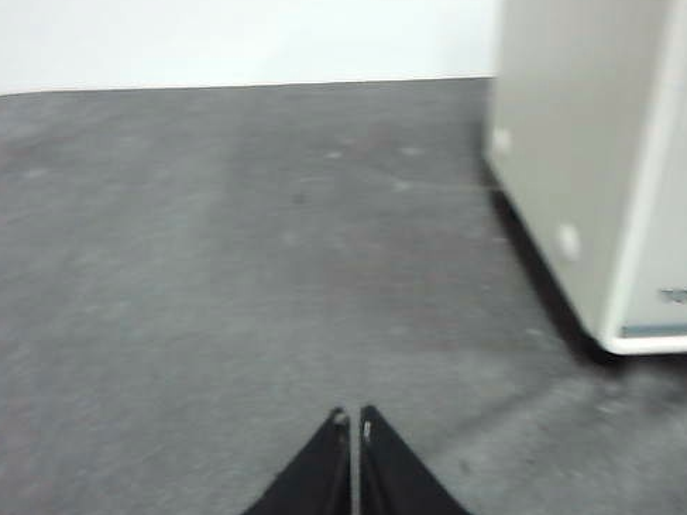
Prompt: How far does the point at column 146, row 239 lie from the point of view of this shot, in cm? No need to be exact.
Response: ~42 cm.

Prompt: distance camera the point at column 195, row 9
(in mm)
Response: ~654 mm.

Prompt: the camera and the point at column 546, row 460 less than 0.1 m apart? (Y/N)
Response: N.

